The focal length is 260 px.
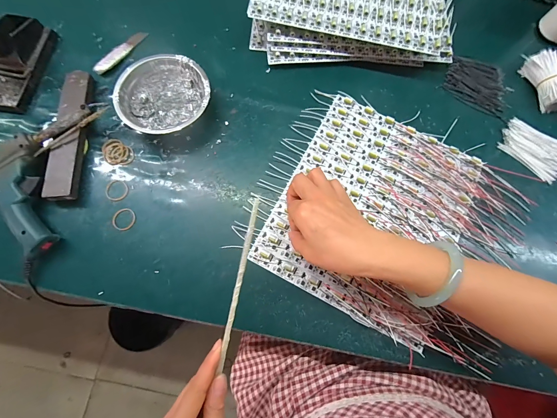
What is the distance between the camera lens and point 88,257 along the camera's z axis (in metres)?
0.340

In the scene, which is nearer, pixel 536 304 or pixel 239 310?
pixel 536 304

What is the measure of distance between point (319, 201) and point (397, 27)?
311 mm

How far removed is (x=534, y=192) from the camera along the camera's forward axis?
0.383 m

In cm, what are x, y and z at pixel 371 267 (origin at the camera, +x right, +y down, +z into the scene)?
(8.8, 5.5, 25.1)

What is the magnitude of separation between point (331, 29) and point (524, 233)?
0.399m

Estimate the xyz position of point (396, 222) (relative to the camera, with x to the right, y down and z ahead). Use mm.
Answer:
(162, 19, 361)

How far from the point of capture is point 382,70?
435 mm

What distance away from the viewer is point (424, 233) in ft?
1.162

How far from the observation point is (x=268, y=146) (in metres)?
0.387

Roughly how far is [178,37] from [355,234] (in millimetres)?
427

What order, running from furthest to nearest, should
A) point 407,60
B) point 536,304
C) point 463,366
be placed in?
point 407,60 → point 463,366 → point 536,304

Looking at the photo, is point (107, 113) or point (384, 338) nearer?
point (384, 338)

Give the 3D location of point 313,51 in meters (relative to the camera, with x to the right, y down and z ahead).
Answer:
(0.054, -0.247, 0.415)

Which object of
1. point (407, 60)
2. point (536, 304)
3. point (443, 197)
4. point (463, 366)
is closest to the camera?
point (536, 304)

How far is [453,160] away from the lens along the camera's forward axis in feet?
1.273

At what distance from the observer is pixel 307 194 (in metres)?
0.302

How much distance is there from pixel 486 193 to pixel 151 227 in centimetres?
46.9

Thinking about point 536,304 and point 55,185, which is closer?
point 536,304

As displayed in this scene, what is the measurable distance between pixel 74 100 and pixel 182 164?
179 millimetres

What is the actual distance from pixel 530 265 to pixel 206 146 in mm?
477

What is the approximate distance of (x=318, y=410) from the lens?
1.110 feet

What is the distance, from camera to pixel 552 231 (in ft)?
1.220
